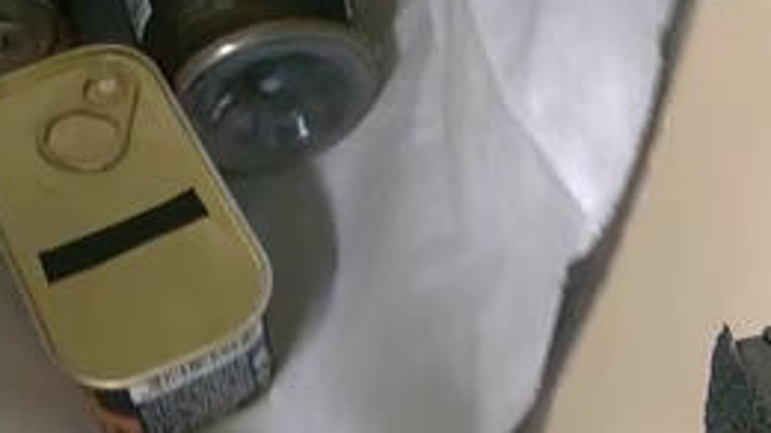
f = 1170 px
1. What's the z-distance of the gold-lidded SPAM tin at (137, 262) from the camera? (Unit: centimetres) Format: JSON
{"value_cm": 28.5}
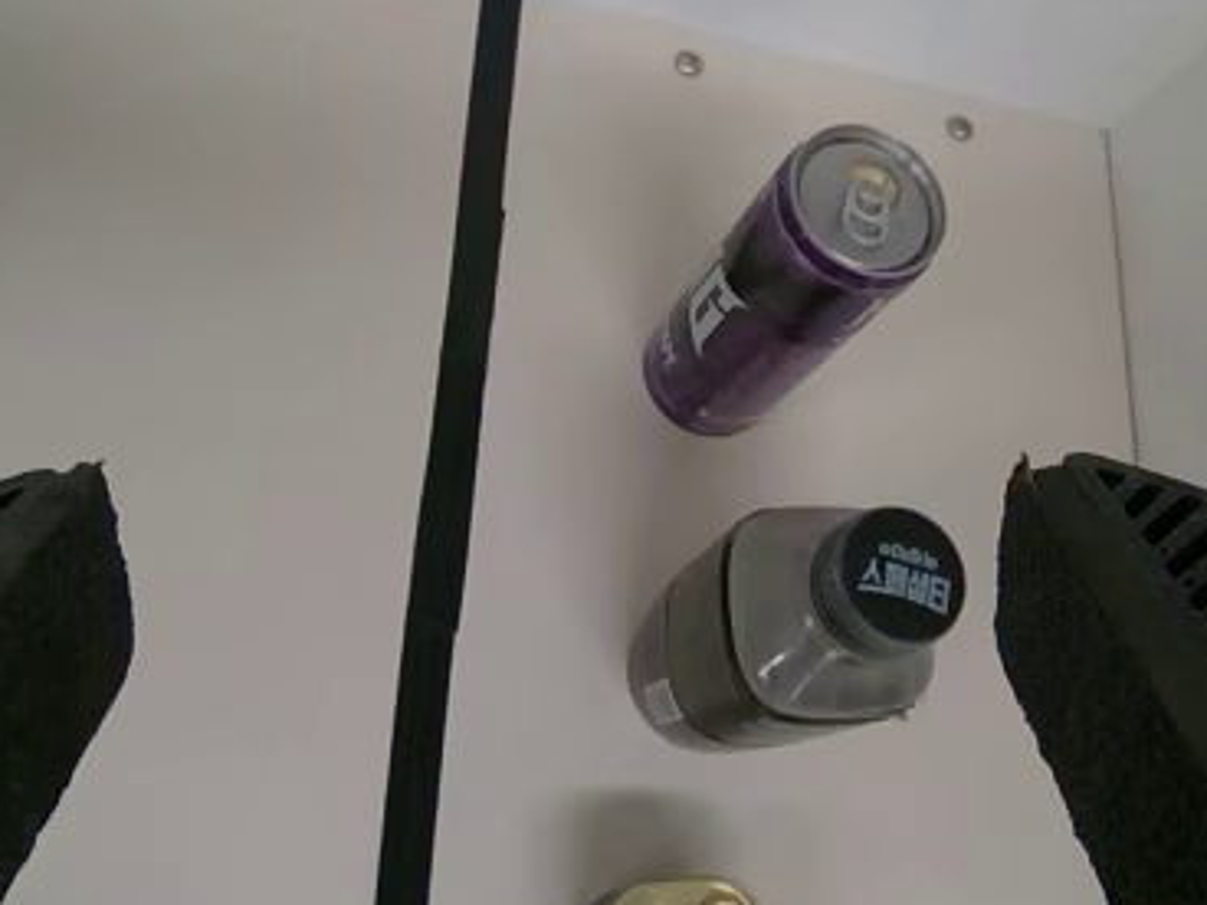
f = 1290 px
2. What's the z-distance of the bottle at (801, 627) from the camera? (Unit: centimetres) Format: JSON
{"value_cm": 36.3}
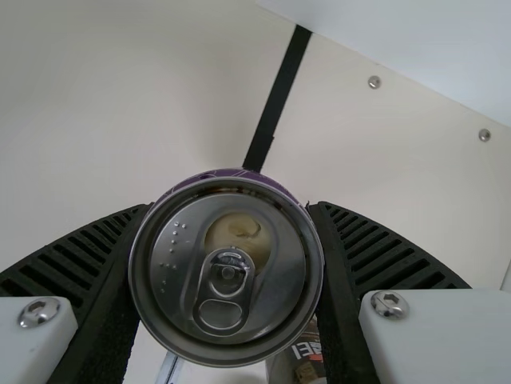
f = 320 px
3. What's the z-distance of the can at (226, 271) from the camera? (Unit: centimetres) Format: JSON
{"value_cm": 8.6}
